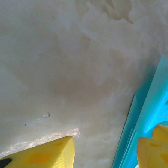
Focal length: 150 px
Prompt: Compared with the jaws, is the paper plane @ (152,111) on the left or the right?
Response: right

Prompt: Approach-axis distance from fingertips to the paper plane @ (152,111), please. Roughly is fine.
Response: 10 centimetres

